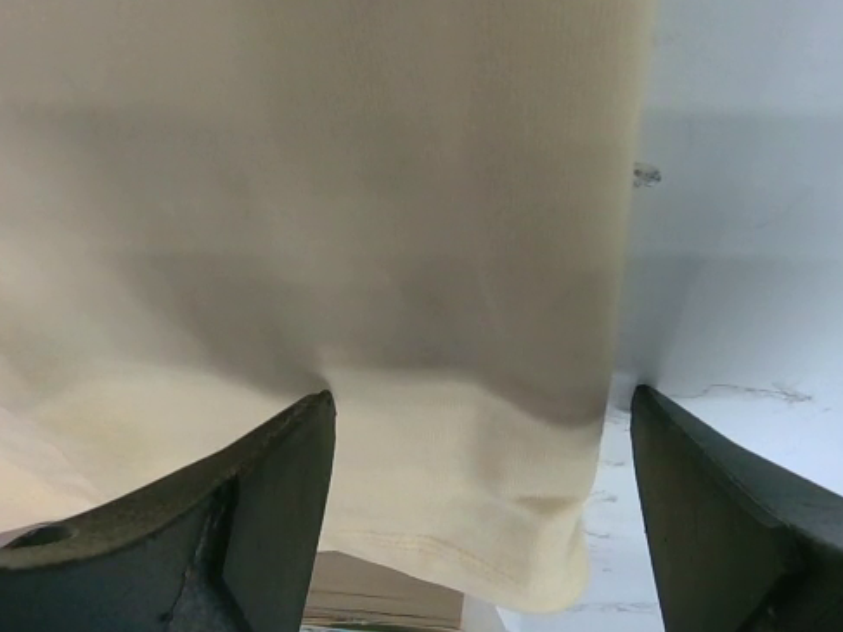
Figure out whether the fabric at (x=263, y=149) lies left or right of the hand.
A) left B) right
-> A)
